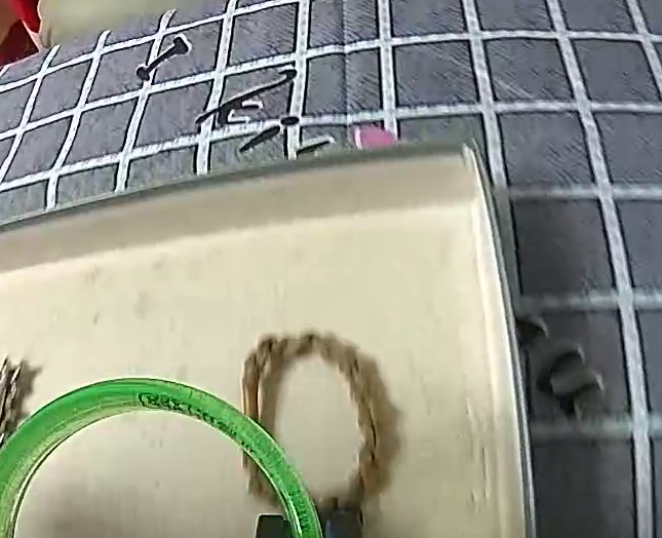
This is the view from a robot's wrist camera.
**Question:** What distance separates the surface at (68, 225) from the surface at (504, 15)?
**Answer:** They're about 0.206 m apart.

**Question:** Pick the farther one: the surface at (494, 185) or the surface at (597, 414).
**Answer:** I'd go with the surface at (494, 185).

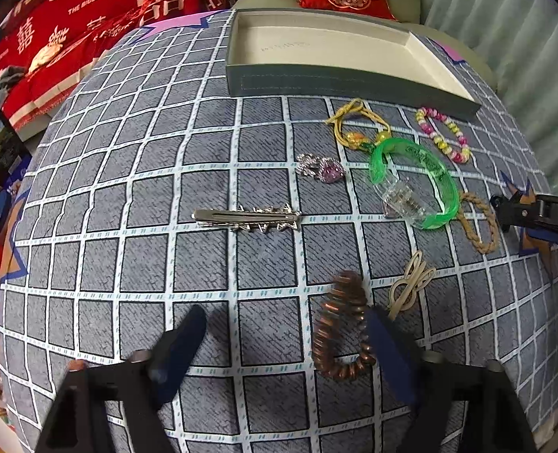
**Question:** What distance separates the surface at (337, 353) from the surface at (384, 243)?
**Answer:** They're about 0.074 m apart.

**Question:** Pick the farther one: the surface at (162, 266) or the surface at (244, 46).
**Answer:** I'd go with the surface at (244, 46).

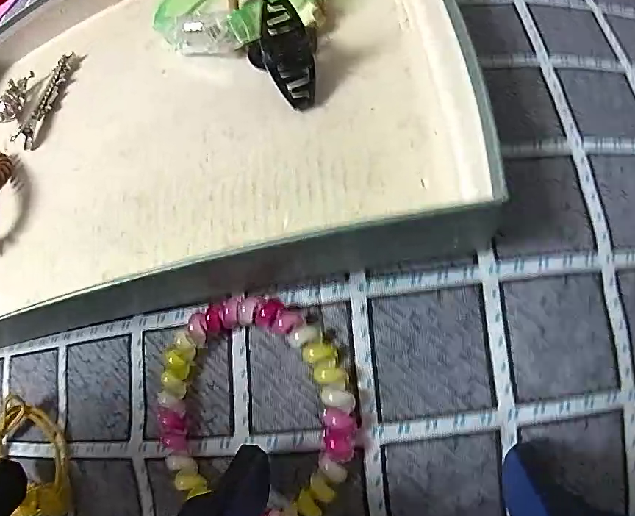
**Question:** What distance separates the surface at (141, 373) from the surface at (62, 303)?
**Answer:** They're about 0.037 m apart.

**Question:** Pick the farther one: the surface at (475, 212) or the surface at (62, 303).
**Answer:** I'd go with the surface at (62, 303).

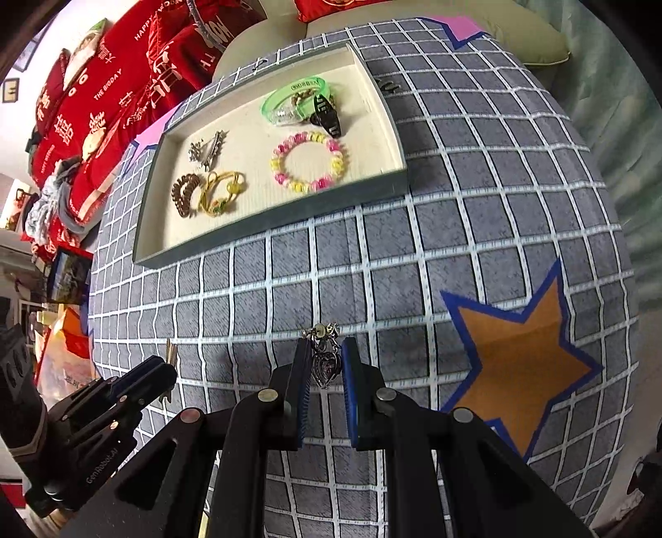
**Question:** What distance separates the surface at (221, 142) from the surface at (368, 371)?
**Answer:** They're about 0.297 m apart.

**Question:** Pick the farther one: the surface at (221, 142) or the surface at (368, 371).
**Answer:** I'd go with the surface at (221, 142).

